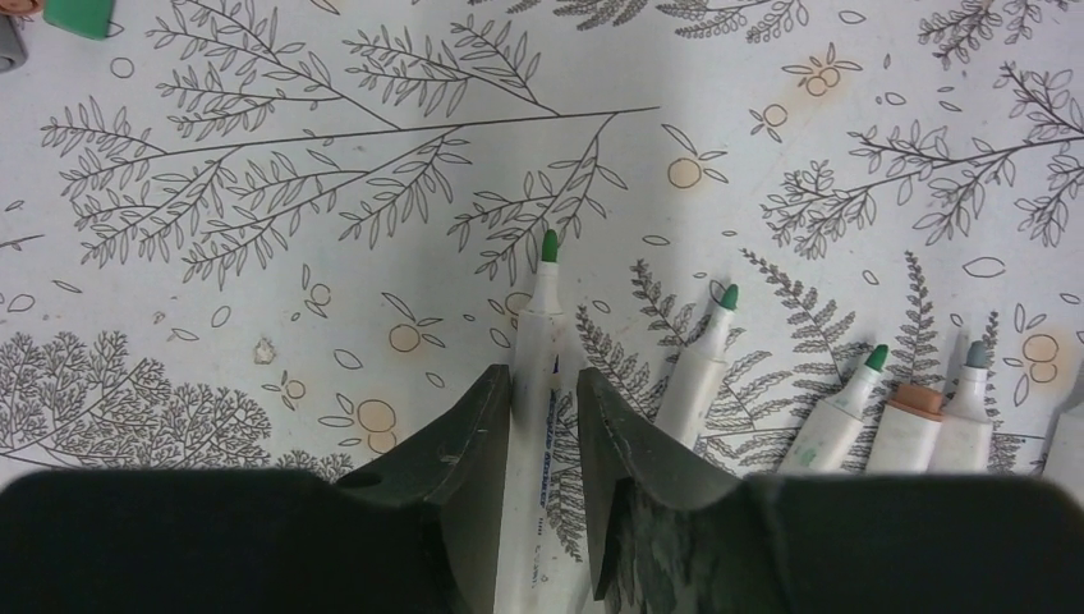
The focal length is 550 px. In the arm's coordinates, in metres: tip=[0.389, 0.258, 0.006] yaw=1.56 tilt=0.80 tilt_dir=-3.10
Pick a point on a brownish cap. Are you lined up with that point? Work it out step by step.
Brownish cap: at (915, 399)
Going straight down, the gripper lands at: (544, 380)
Gap right in the picture ≈ 0.096 m
Gap up in the picture ≈ -0.005 m
Picture right, in the arm's axes = (cos(yaw), sin(yaw)) = (cos(1.56), sin(1.56)) = (0.011, 1.000)
Picture up, in the arm's axes = (-sin(yaw), cos(yaw)) = (-1.000, 0.011)
Move = gap right * picture right + gap up * picture up = 0.096 * (0.011, 1.000) + (-0.005) * (-1.000, 0.011) = (0.006, 0.096) m
Goal = tip + move = (0.389, 0.258) + (0.006, 0.096) = (0.395, 0.354) m
Distance to move = sqrt(0.006^2 + 0.096^2) = 0.096 m
Lined up (within 0.02 m)? 0.096 >= 0.02, so no
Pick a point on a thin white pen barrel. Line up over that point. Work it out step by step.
Thin white pen barrel: at (698, 376)
Going straight down, the gripper lands at: (544, 380)
Gap right in the picture ≈ 0.040 m
Gap up in the picture ≈ 0.001 m
Picture right, in the arm's axes = (cos(yaw), sin(yaw)) = (cos(1.56), sin(1.56)) = (0.011, 1.000)
Picture up, in the arm's axes = (-sin(yaw), cos(yaw)) = (-1.000, 0.011)
Move = gap right * picture right + gap up * picture up = 0.040 * (0.011, 1.000) + 0.001 * (-1.000, 0.011) = (-0.001, 0.040) m
Goal = tip + move = (0.389, 0.258) + (-0.001, 0.040) = (0.388, 0.298) m
Distance to move = sqrt((-0.001)^2 + 0.040^2) = 0.040 m
Lined up to begin with (within 0.02 m)? 0.040 >= 0.02, so no
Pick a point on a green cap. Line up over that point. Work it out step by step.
Green cap: at (878, 357)
Going straight down, the gripper lands at: (544, 380)
Gap right in the picture ≈ 0.086 m
Gap up in the picture ≈ 0.007 m
Picture right, in the arm's axes = (cos(yaw), sin(yaw)) = (cos(1.56), sin(1.56)) = (0.011, 1.000)
Picture up, in the arm's axes = (-sin(yaw), cos(yaw)) = (-1.000, 0.011)
Move = gap right * picture right + gap up * picture up = 0.086 * (0.011, 1.000) + 0.007 * (-1.000, 0.011) = (-0.006, 0.086) m
Goal = tip + move = (0.389, 0.258) + (-0.006, 0.086) = (0.383, 0.344) m
Distance to move = sqrt((-0.006)^2 + 0.086^2) = 0.086 m
Lined up to begin with (within 0.02 m)? 0.086 >= 0.02, so no
